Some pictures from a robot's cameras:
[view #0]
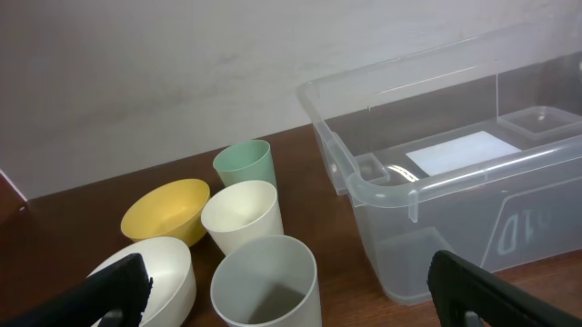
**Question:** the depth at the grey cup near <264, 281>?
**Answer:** Approximately 249 millimeters.

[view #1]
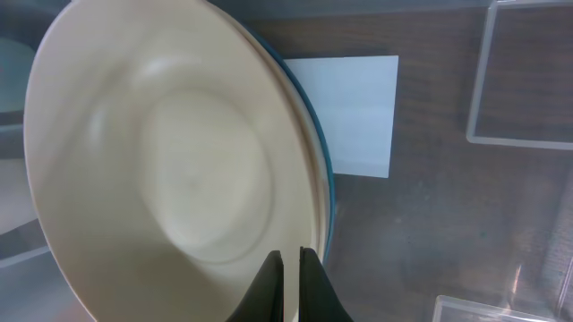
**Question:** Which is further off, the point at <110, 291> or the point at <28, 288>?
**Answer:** The point at <28, 288> is farther.

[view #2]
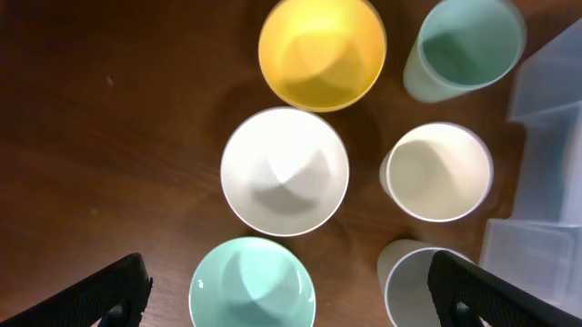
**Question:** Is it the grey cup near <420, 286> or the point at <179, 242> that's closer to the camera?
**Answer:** The grey cup near <420, 286> is closest.

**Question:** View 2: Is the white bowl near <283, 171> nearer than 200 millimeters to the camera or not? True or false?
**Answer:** false

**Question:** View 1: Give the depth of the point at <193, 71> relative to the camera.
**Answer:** Its depth is about 184 millimeters.

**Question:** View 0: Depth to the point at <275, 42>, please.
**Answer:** The depth is 544 millimeters.

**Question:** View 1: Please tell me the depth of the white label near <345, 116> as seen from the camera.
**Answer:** Around 182 millimeters.

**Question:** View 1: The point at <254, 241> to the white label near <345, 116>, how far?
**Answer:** Just about 103 millimeters.

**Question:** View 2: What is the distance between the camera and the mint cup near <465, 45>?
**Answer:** Approximately 272 millimeters.

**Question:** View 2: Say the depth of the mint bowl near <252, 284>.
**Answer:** That's 319 millimeters.

